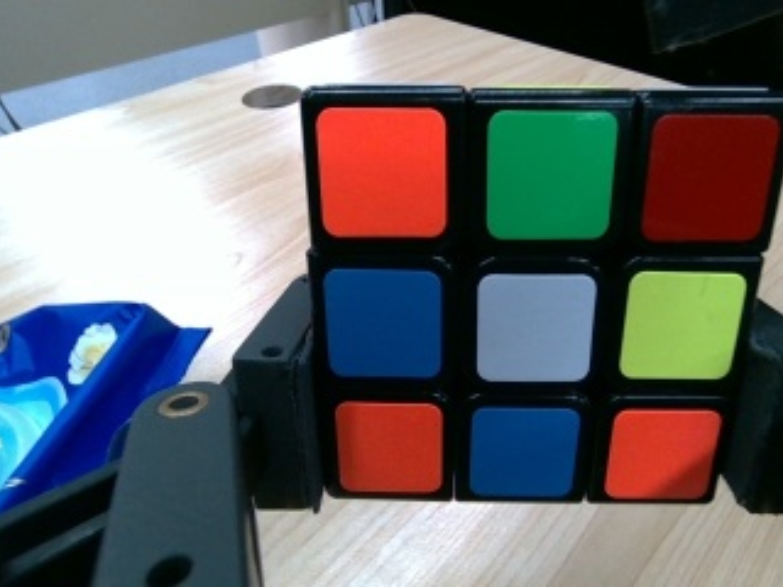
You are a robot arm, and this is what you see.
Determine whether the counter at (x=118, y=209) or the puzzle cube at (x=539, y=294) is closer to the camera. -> the puzzle cube
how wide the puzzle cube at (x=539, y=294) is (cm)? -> 6.1 cm
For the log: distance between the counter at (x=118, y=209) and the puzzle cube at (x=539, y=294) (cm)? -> 32.1 cm
